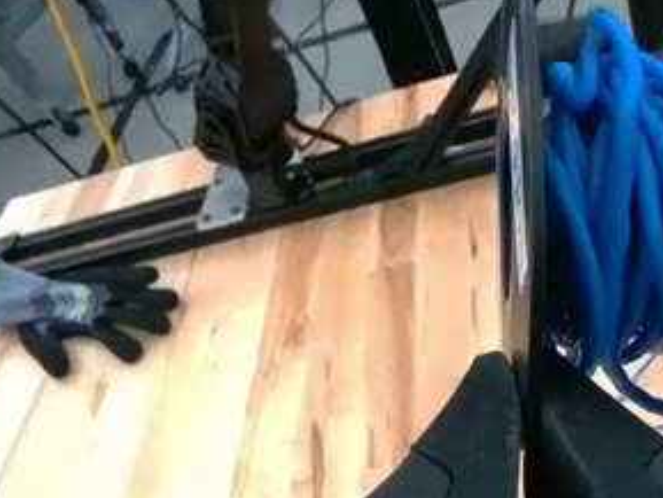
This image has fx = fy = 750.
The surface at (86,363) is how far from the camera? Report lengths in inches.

27.5 inches

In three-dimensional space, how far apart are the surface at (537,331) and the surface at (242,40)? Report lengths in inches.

20.5 inches

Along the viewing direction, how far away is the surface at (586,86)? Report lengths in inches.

4.2 inches

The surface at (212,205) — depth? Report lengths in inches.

29.8 inches

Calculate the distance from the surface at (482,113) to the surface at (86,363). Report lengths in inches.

16.7 inches

